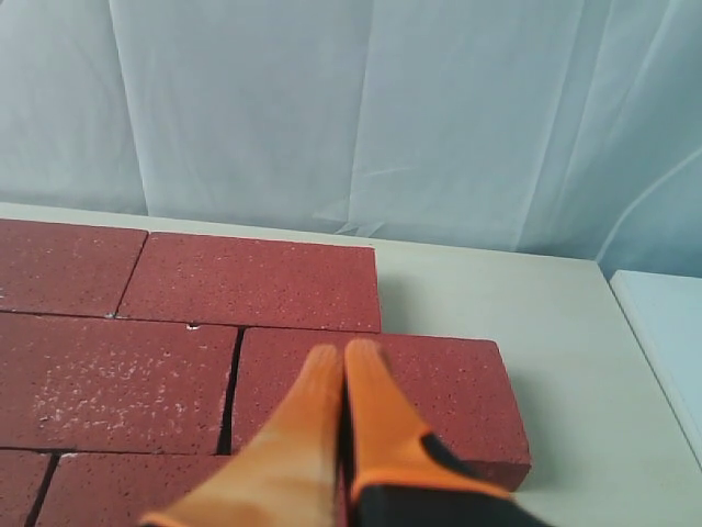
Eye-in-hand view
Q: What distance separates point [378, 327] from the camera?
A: Roughly 50.3 cm.
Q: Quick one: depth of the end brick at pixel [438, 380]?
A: Roughly 46.6 cm.
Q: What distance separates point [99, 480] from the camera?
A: Roughly 37.3 cm.
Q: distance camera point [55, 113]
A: Roughly 60.3 cm.
